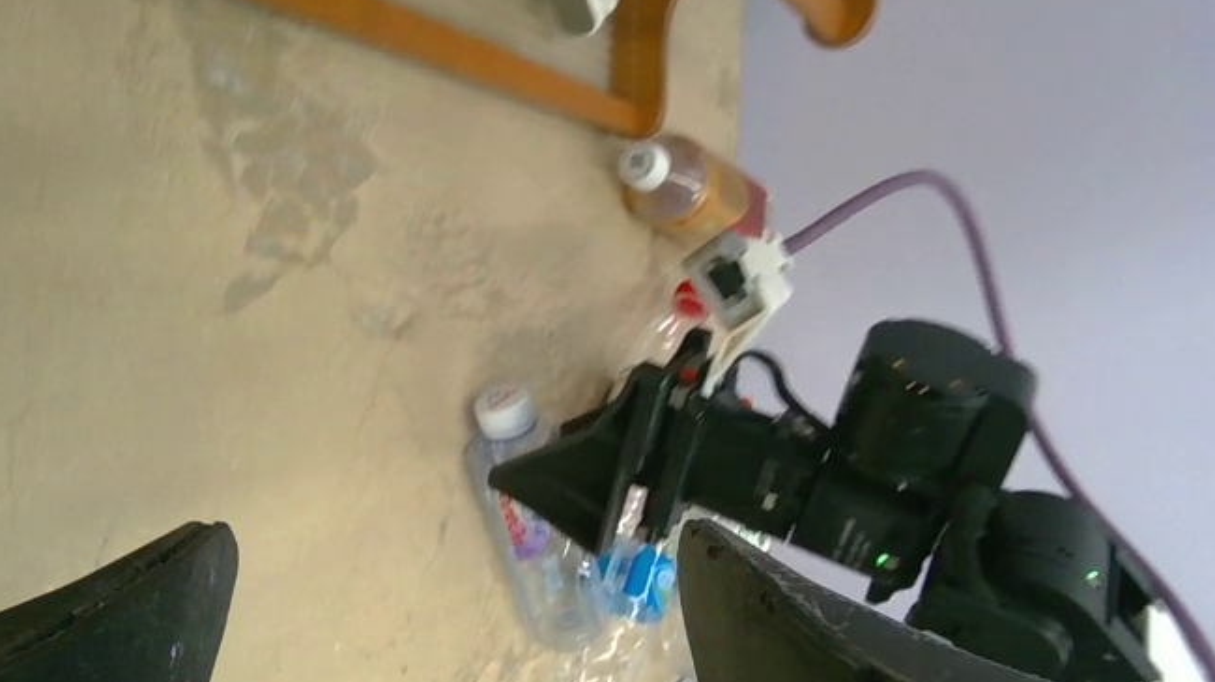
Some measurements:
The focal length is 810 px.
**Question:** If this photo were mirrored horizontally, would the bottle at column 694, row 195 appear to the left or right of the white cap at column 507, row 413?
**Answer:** left

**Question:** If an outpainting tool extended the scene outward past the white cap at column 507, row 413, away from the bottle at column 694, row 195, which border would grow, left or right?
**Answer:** left

